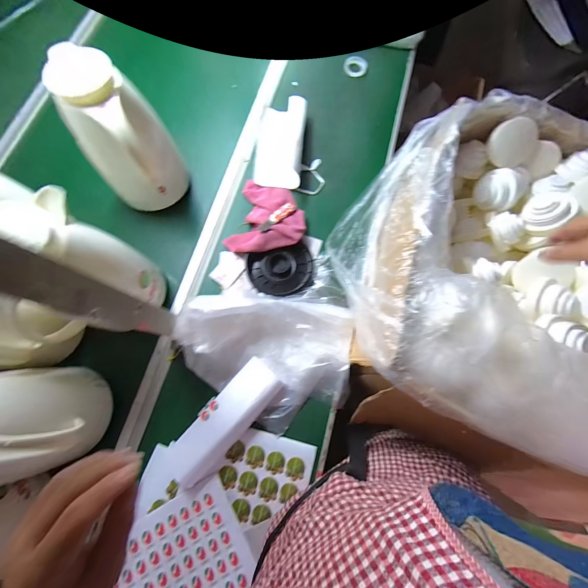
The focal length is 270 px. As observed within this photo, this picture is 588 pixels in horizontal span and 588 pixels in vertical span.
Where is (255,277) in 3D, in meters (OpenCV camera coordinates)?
(-0.083, -0.035, 0.580)

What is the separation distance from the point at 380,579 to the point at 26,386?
497 mm

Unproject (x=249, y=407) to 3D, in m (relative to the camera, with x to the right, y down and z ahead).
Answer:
(-0.083, 0.209, 0.501)

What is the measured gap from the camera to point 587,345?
408 mm

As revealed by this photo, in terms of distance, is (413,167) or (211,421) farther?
(413,167)

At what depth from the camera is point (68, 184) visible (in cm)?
55.5

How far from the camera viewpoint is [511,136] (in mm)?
555

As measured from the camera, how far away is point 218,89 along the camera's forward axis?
122.9 centimetres

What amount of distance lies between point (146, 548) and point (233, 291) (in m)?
0.457

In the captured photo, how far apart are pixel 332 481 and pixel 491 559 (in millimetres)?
222

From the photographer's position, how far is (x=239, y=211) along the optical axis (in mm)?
631

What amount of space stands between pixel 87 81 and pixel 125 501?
54.2 centimetres

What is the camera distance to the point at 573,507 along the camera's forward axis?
465mm

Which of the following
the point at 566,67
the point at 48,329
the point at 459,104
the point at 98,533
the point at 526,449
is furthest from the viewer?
the point at 566,67

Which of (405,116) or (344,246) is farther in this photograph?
(405,116)

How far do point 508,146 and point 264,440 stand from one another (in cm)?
77.0

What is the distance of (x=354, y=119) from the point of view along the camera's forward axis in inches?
28.10

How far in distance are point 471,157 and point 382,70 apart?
0.416 m

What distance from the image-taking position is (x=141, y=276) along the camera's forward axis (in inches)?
18.79

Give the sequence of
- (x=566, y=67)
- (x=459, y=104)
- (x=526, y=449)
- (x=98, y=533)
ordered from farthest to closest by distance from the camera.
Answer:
1. (x=566, y=67)
2. (x=459, y=104)
3. (x=526, y=449)
4. (x=98, y=533)

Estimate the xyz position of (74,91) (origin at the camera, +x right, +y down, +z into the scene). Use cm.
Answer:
(-31.9, -29.4, 39.2)

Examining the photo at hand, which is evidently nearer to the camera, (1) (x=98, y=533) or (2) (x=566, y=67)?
(1) (x=98, y=533)

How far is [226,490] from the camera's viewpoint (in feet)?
1.558
